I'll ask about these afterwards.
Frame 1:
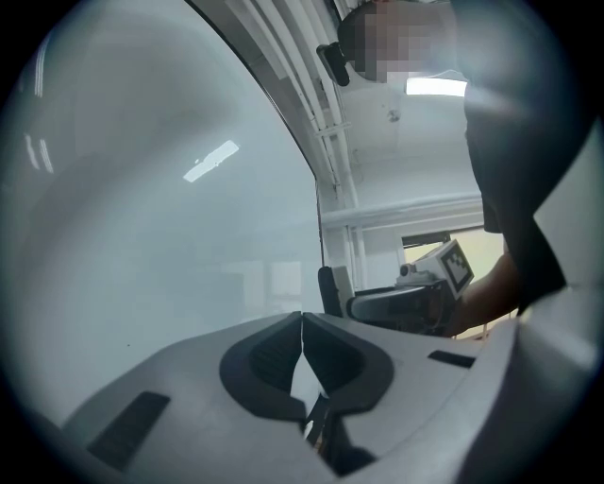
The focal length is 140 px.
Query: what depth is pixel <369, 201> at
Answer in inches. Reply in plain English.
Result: 83.7 inches from the camera.
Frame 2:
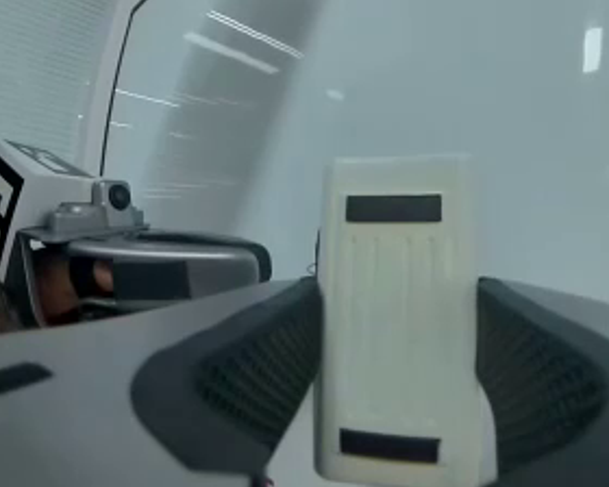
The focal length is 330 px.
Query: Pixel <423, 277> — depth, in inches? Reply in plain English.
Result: 3.9 inches from the camera.
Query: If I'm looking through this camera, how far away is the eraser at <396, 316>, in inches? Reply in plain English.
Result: I'd say 4.0 inches.
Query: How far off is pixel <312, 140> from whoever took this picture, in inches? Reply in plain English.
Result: Maybe 11.3 inches.
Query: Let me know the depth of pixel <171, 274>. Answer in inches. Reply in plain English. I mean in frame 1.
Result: Maybe 3.8 inches.
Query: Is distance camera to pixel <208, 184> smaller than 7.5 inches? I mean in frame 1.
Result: Yep.
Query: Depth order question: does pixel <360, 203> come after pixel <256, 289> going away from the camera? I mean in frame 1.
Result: Yep.
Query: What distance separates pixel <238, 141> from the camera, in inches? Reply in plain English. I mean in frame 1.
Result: About 7.5 inches.
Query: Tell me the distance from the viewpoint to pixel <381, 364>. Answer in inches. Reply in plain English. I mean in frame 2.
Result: Roughly 4.1 inches.
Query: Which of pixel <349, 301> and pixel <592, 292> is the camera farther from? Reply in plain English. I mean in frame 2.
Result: Pixel <592, 292>, by depth.
